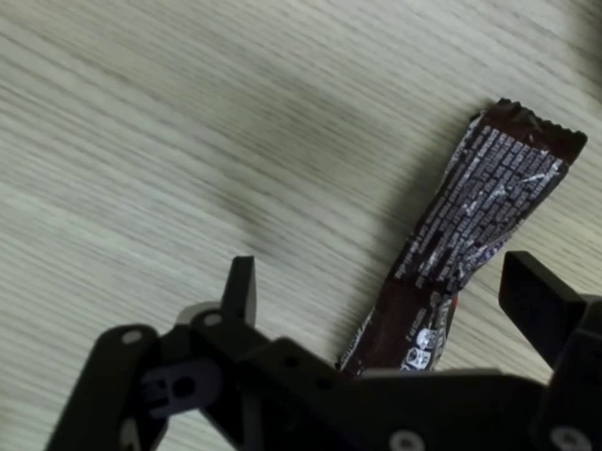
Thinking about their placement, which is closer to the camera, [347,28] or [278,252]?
[347,28]

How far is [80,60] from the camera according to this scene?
0.149 m

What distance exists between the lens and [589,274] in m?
0.188

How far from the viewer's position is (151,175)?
16.5 centimetres

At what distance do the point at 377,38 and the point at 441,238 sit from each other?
6.9 cm

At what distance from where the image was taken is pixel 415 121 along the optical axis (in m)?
0.162

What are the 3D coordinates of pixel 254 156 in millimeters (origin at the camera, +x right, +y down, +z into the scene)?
(-17, -25, 164)

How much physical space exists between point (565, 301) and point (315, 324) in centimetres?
9.6

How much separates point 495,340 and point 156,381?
15.1cm

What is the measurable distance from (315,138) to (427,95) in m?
0.041

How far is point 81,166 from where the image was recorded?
6.40 inches

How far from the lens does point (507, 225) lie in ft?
0.476

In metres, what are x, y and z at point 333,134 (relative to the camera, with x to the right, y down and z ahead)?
(0.011, -0.032, 0.162)

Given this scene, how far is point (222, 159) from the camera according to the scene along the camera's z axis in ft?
0.537

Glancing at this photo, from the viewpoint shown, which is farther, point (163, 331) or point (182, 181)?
point (163, 331)

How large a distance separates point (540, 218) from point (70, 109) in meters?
0.176

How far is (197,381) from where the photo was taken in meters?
0.107

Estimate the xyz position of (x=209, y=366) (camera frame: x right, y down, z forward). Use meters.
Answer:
(-0.021, 0.033, 0.107)

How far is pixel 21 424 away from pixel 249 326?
0.163 m

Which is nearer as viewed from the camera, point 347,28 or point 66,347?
point 347,28

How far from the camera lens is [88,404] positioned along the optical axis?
84mm
